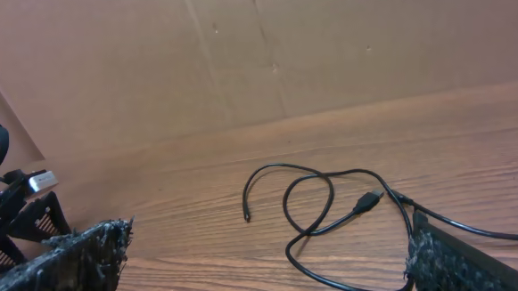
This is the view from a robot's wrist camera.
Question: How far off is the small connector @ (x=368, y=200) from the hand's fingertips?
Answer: 28.1cm

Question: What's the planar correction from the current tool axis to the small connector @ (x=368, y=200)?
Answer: 11.6cm to the right; 15.0cm down

